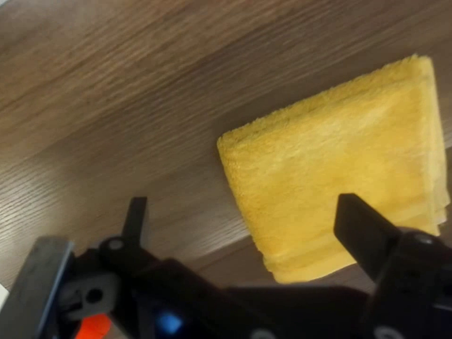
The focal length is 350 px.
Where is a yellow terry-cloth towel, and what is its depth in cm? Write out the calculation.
Location: (353, 140)
Endpoints: (241, 211), (442, 139)
Apparent span = sqrt((442 - 241)^2 + (211 - 139)^2) = 214 px
True span: about 17.8 cm
Distance = focal length * true span / apparent span = 350 * 17.8 / 214 = 29.1 cm
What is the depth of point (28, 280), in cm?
9.5
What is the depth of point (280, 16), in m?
0.258
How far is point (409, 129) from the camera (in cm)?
27.5
